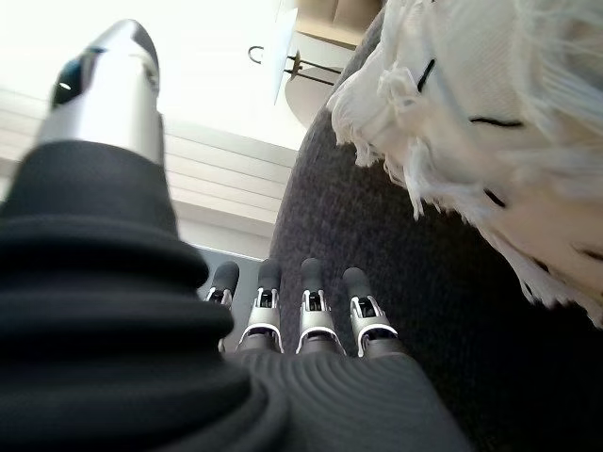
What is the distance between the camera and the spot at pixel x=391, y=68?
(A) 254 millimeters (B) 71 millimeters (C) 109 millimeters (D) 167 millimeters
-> (D) 167 millimeters
